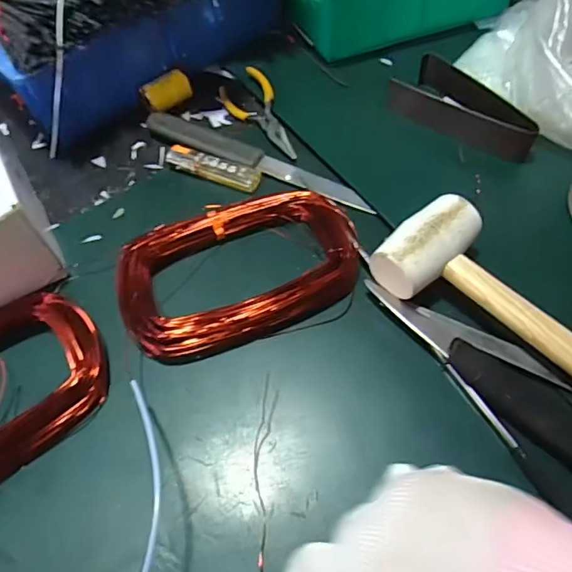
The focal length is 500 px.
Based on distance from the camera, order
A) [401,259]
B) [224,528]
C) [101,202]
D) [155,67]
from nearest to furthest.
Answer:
[224,528] → [401,259] → [101,202] → [155,67]

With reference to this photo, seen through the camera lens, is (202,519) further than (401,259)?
No

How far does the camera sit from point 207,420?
0.33 m

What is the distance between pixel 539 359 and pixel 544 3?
0.32 metres

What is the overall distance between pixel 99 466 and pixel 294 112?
386 millimetres

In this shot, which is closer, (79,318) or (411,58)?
(79,318)

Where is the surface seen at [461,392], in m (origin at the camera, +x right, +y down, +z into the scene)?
(0.117, 0.071, 0.332)

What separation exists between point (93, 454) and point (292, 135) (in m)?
0.31

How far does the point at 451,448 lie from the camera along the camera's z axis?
329mm

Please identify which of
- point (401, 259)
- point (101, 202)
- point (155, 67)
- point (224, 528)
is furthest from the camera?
point (155, 67)

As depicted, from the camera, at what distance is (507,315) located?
32.8 centimetres

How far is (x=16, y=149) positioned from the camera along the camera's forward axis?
1.570 ft

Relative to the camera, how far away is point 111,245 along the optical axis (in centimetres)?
41.4

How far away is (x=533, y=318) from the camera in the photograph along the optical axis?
1.057ft

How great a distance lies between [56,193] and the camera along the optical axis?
0.45 metres

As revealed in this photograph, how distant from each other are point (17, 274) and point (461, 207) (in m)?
0.33

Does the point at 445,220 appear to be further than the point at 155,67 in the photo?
No

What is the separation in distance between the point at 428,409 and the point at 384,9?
0.40 meters

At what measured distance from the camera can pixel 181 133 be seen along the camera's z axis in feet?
1.52

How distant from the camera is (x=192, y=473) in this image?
31.2 cm

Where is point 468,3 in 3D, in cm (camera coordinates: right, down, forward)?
(19.5, -30.3, 53.4)

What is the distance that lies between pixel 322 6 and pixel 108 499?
46.1 cm

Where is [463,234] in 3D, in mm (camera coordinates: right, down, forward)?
(124, -36, 348)
